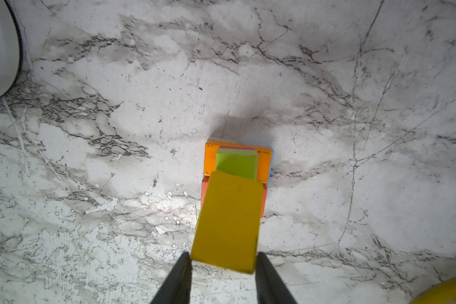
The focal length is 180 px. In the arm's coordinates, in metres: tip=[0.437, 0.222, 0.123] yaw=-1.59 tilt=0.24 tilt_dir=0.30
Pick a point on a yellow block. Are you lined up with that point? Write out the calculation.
Yellow block: pixel (227, 229)
Spot straight below the gripper: (230, 183)
Error right in the image ≈ 0.002 m
Error up in the image ≈ 0.018 m, ignoring height (the point only appears below the landing spot because of the viewpoint)
Image right, in the arm's axes = (cos(yaw), sin(yaw)) = (cos(-1.59), sin(-1.59)) = (-0.019, -1.000)
Image up, in the arm's axes = (-sin(yaw), cos(yaw)) = (1.000, -0.019)
Move = error right * image right + error up * image up = 0.002 * (-0.019, -1.000) + 0.018 * (1.000, -0.019) = (0.018, -0.002) m
Target = tip + move = (0.437, 0.222) + (0.018, -0.002) = (0.455, 0.220) m
Distance to move = sqrt(0.018^2 + (-0.002)^2) = 0.018 m
Lined up (within 0.02 m)? 0.018 < 0.02, so yes
